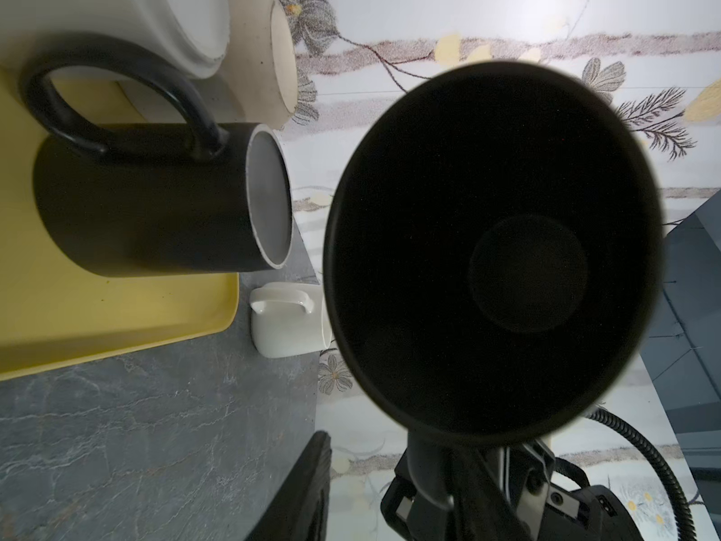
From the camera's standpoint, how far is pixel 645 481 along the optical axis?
0.684 meters

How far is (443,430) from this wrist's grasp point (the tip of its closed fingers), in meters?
0.031

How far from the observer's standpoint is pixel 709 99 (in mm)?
441

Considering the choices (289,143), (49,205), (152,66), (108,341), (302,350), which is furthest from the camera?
(289,143)

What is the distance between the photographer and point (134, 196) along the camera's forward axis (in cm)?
16.0

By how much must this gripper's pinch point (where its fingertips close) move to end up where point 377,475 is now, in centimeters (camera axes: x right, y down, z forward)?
(3.7, 42.6, 65.7)

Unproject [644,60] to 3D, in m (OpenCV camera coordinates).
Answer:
(0.420, -0.291, 0.399)

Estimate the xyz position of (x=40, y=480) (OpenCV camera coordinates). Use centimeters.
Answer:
(-14.9, 9.2, 16.1)

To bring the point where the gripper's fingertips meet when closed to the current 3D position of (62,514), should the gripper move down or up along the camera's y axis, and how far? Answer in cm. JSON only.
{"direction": "down", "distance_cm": 6.4}

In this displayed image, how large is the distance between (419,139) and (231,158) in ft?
0.342

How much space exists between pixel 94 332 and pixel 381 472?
74.5 centimetres

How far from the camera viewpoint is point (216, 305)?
30.5 cm

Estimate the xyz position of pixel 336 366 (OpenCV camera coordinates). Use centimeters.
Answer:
(-6.3, 25.9, 88.3)

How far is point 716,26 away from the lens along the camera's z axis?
35.8 centimetres

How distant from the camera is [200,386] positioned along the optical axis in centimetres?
28.4

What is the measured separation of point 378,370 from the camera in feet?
0.294

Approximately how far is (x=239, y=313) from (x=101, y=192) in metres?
0.218

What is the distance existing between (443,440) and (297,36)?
0.462 m

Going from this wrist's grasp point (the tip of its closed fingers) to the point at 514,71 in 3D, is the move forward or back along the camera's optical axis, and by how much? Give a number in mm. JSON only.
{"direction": "back", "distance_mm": 28}

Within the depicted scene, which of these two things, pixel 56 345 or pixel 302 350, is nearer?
pixel 56 345

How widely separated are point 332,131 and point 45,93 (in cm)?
41.0

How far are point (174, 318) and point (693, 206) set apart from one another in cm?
107.0

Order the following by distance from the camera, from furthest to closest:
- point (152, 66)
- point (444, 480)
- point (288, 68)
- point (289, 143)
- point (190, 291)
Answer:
point (289, 143) > point (190, 291) > point (288, 68) > point (152, 66) > point (444, 480)

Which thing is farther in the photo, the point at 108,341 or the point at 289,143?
the point at 289,143

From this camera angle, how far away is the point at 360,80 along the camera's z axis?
1.429 feet

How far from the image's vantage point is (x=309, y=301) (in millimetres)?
371

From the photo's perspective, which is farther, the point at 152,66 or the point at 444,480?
the point at 152,66
